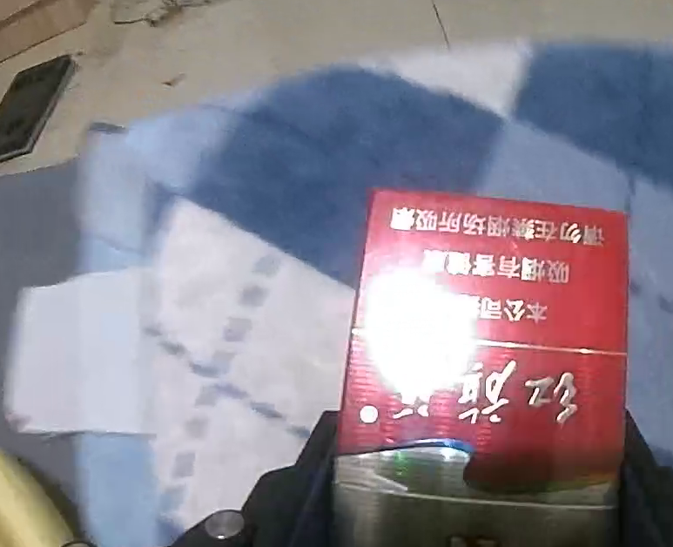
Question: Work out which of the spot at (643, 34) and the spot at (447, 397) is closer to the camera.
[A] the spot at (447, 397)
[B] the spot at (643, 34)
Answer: [A] the spot at (447, 397)

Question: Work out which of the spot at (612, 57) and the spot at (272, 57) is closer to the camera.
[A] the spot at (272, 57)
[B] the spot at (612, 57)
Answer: [B] the spot at (612, 57)

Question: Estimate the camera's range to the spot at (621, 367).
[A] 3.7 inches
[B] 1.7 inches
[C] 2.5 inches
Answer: [A] 3.7 inches

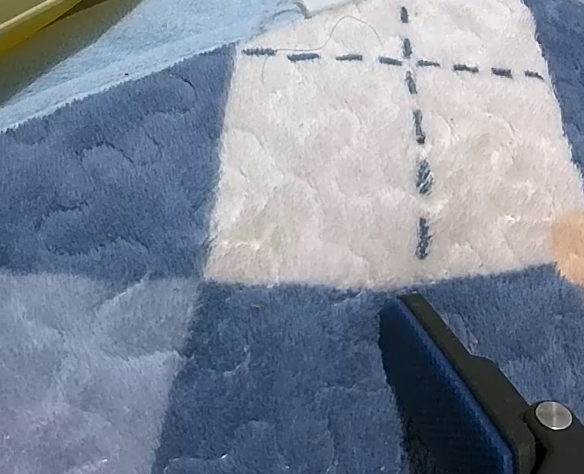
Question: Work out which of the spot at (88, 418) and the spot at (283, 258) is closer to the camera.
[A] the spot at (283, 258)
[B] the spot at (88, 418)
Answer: [B] the spot at (88, 418)

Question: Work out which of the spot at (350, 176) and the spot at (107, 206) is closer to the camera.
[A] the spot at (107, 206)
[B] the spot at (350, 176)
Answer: [A] the spot at (107, 206)

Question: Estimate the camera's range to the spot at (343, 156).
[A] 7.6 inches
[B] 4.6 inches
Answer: [A] 7.6 inches

